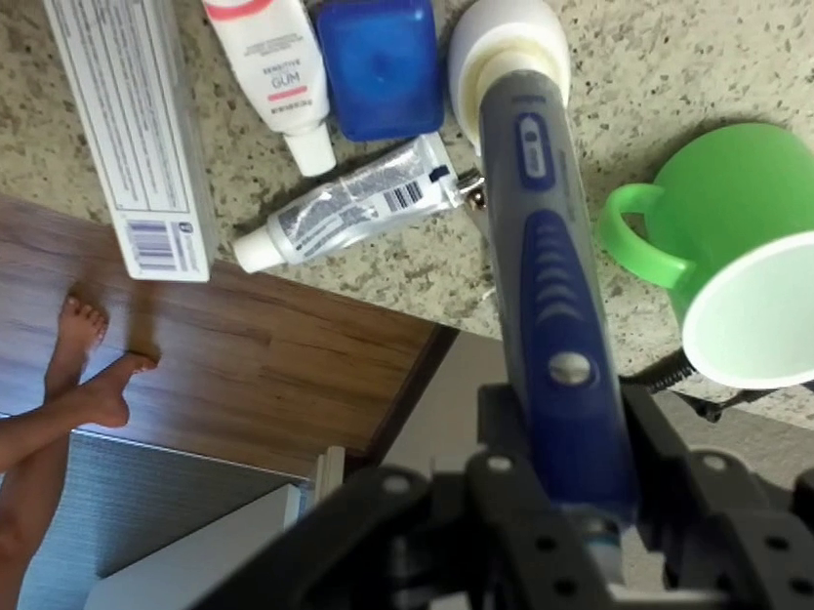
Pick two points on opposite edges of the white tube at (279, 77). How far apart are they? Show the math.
Physical span ~ 3.2 cm
Edge pixels: (246, 94), (322, 58)
Span in the image = sqrt((322 - 246)**2 + (94 - 58)**2) = 84 px
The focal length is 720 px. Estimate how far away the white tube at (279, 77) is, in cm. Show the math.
Distance = focal length * physical span / span in the image = 720 * 3.2 / 84 = 27.4 cm
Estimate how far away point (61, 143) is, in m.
0.30
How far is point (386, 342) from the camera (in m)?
1.67
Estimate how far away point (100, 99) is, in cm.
25.3
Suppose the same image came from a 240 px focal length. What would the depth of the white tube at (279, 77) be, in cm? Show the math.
Distance = focal length * physical span / span in the image = 240 * 3.2 / 84 = 9.1 cm
